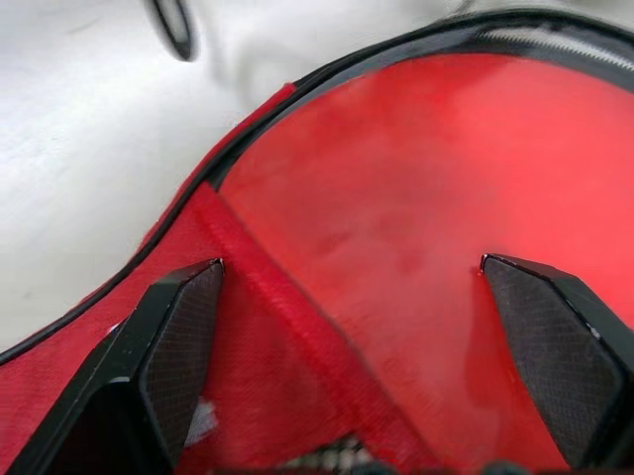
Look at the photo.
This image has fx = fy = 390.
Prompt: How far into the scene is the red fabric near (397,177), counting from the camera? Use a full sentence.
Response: From the viewpoint of this photo, the red fabric near (397,177) is 11.3 cm away.

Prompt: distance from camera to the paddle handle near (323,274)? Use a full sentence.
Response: No paddle handle in view, so I can't say.

